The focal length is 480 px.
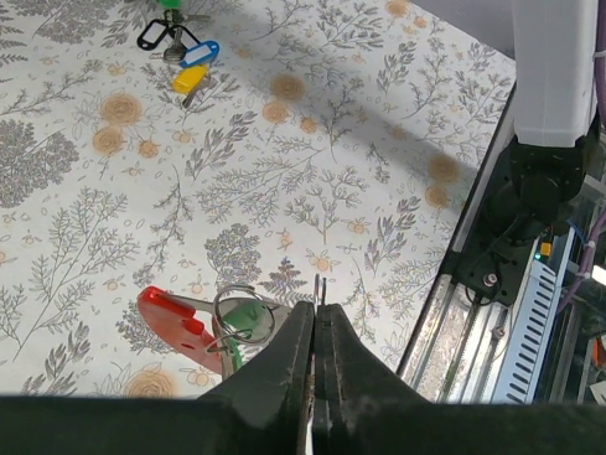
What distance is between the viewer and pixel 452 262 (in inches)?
19.76

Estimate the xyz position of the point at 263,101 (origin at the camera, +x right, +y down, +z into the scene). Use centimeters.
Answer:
(-4.4, -14.1, 54.9)

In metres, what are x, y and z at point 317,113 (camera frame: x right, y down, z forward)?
(0.018, -0.130, 0.556)

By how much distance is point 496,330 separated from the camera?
0.476 m

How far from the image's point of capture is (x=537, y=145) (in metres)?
0.415

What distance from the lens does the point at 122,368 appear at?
397mm

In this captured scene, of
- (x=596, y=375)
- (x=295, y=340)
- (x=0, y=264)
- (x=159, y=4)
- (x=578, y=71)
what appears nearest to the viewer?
(x=295, y=340)

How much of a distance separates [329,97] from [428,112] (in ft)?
0.411

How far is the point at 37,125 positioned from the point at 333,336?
1.558 feet

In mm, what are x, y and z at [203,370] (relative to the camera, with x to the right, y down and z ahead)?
(-84, 122, 409)

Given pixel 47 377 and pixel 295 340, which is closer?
pixel 295 340

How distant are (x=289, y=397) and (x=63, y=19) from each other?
0.594 meters

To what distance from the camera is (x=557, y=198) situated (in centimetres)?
42.3

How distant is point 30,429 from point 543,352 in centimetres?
53.0

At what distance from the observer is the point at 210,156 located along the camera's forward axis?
1.651 ft

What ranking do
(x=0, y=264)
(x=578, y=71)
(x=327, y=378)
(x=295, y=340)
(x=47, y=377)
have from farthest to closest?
1. (x=0, y=264)
2. (x=47, y=377)
3. (x=578, y=71)
4. (x=295, y=340)
5. (x=327, y=378)

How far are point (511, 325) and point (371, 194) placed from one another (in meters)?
0.201

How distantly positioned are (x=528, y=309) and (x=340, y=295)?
0.679ft

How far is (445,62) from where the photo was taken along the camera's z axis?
2.094 feet

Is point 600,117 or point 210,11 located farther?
point 210,11

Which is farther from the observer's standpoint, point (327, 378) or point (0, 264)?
point (0, 264)

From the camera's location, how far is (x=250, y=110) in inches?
21.25

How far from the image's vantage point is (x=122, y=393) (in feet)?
1.275
